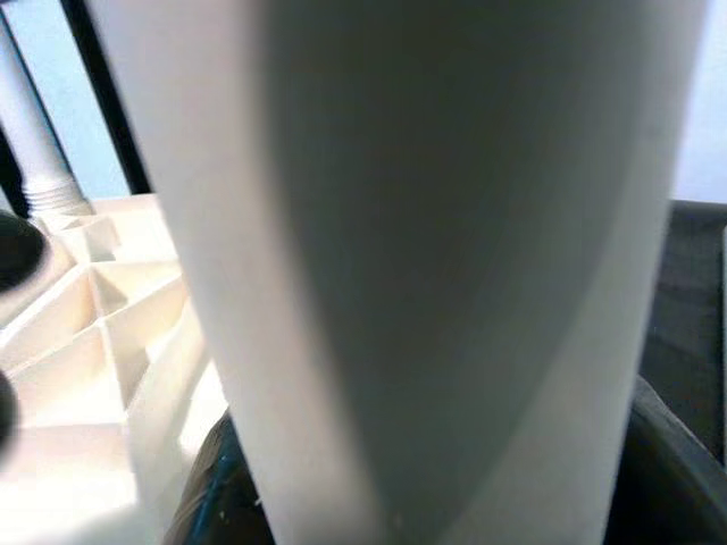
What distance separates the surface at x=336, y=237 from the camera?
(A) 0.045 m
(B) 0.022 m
(A) 0.045 m
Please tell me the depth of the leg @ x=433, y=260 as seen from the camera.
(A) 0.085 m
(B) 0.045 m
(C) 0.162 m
(B) 0.045 m
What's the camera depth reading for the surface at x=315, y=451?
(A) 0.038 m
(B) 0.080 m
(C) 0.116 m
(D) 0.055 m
(D) 0.055 m
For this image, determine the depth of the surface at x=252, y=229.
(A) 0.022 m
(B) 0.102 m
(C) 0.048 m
(C) 0.048 m
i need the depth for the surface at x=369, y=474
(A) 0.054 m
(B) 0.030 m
(A) 0.054 m
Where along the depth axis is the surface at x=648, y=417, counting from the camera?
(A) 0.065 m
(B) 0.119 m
(A) 0.065 m
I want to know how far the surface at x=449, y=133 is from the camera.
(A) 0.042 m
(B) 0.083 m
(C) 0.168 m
(A) 0.042 m
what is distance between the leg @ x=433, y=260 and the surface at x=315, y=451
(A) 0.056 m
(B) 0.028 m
(B) 0.028 m
